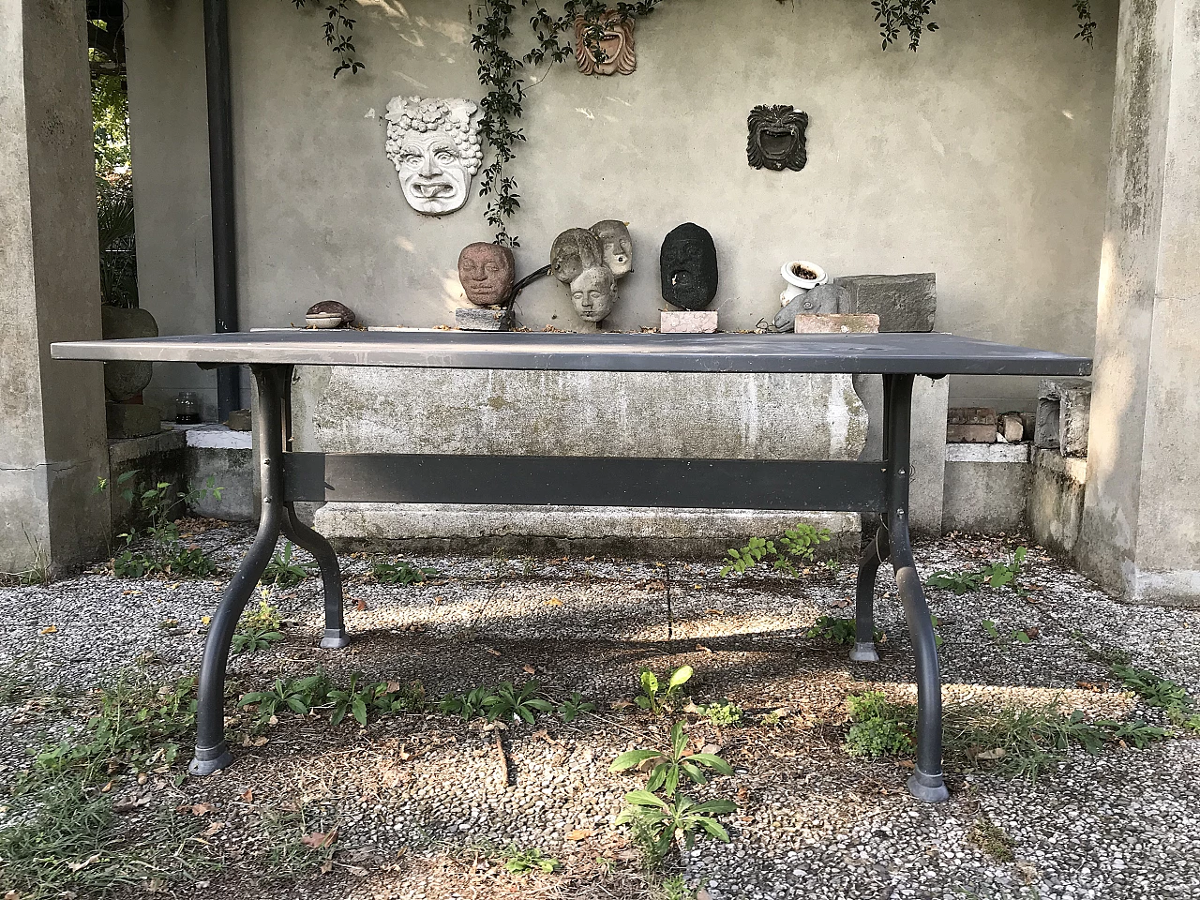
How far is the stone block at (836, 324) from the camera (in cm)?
408.6
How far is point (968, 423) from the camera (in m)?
4.320
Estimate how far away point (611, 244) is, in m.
4.805
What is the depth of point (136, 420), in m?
4.250
